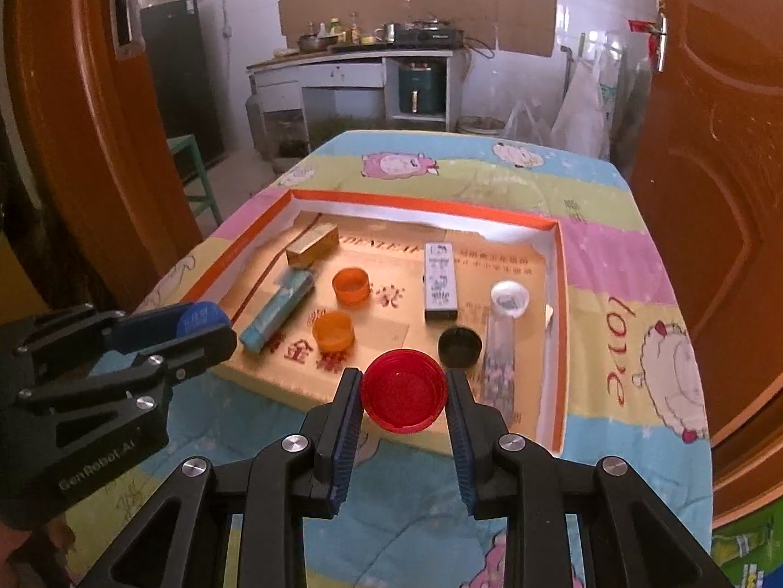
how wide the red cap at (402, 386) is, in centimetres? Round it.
3 cm.

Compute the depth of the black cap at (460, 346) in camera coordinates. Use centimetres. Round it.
23 cm.

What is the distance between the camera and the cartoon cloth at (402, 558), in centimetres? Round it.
14 cm.

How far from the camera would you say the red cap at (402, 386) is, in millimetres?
115 mm.

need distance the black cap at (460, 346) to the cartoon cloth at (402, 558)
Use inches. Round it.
6 in.

